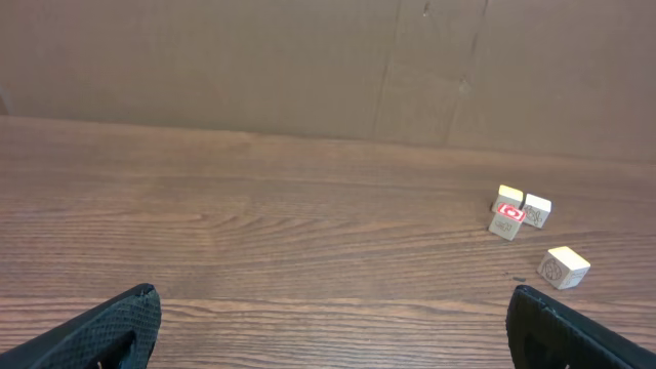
Q: distance between the spot at pixel (295, 18) and the spot at pixel (511, 33)?
(A) 116 centimeters (B) 65 centimeters (C) 36 centimeters
Answer: (C) 36 centimeters
Between the spot at pixel (295, 18) and the spot at pixel (289, 133), which is nearer the lens?
(A) the spot at pixel (289, 133) (B) the spot at pixel (295, 18)
Answer: (B) the spot at pixel (295, 18)
For the log: distance between the spot at pixel (289, 133) and the spot at pixel (395, 67)?
(A) 42 centimeters (B) 12 centimeters (C) 80 centimeters (D) 22 centimeters
Answer: (D) 22 centimeters
How far apart, point to point, are the spot at pixel (67, 82) and the spot at pixel (121, 89)?
(A) 9 centimeters (B) 5 centimeters
Answer: (A) 9 centimeters
Report the depth value at the spot at pixel (67, 82).
(A) 56 centimeters (B) 38 centimeters
Answer: (A) 56 centimeters
